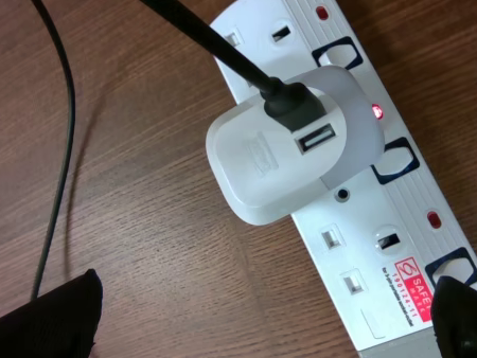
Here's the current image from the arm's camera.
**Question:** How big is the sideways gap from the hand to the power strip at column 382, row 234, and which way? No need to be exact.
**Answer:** Right by 5 cm.

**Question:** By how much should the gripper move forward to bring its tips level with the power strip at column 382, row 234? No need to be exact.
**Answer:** 5 cm.

